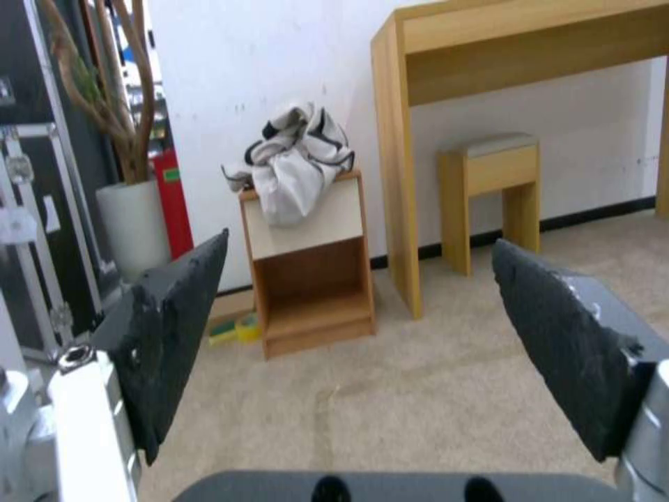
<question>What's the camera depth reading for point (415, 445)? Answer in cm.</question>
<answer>77.8 centimeters</answer>
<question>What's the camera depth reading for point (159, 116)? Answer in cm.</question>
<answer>203.7 centimeters</answer>
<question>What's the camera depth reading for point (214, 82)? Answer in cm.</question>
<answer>155.1 centimeters</answer>
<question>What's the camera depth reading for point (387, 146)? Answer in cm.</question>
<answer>135.5 centimeters</answer>
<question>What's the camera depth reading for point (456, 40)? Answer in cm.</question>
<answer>112.8 centimeters</answer>
